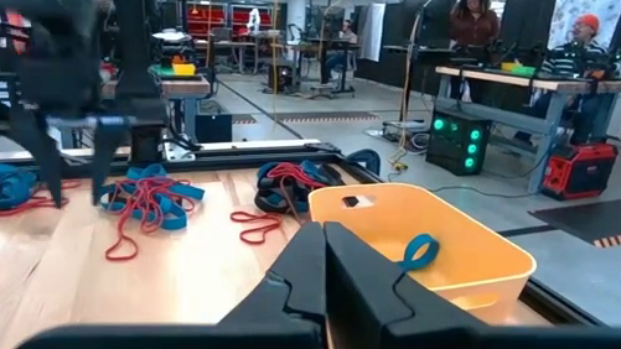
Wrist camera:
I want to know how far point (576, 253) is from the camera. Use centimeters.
approx. 234.7 cm
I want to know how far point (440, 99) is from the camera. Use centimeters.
approx. 376.0 cm
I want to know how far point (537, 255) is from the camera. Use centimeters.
approx. 228.1 cm
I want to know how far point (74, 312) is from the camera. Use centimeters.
approx. 34.8 cm
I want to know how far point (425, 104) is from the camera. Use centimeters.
approx. 493.6 cm
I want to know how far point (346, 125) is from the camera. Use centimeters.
approx. 458.2 cm
